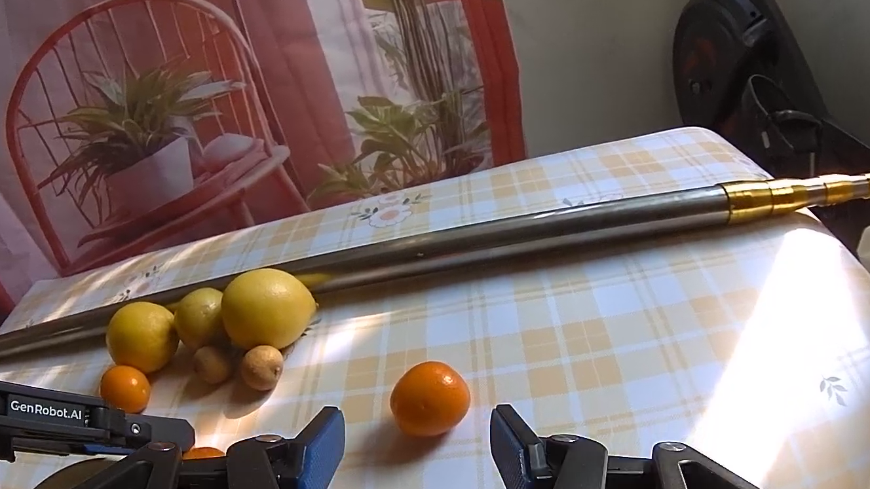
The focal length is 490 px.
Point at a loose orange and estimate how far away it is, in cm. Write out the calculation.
Pixel: (430, 399)
Opposite edges: (400, 429), (457, 372)
Size in the image = sqrt((457 - 400)^2 + (429 - 372)^2) = 81 px
Real size ≈ 3.9 cm
Depth = focal length * real size / size in the image = 490 * 3.9 / 81 = 23.6 cm
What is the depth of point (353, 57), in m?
0.742
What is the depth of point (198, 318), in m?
0.315
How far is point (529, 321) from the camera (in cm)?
28.6
